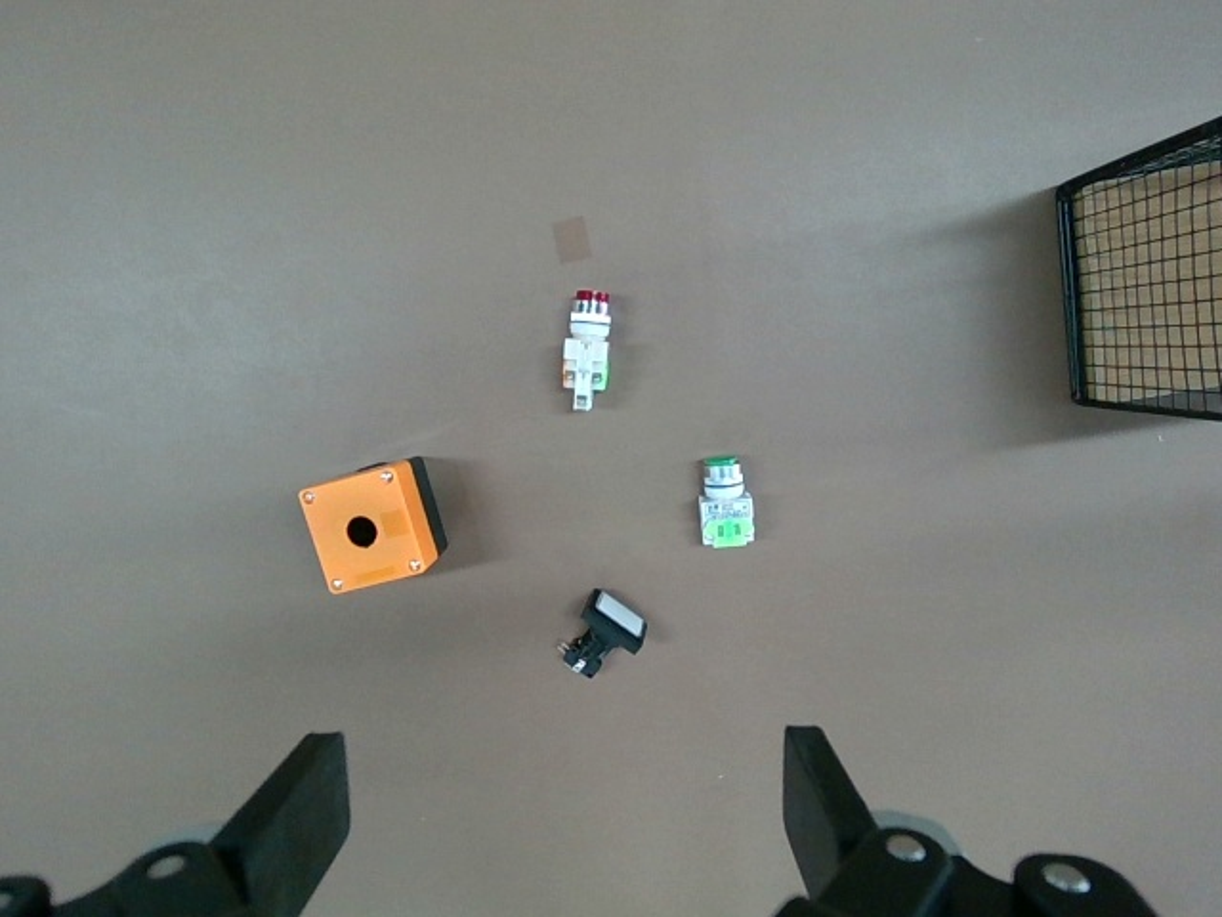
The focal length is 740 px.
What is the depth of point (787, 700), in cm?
58.0
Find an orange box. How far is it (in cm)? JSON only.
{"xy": [375, 520], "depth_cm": 50.4}
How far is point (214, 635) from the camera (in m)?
0.59
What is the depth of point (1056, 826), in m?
0.59
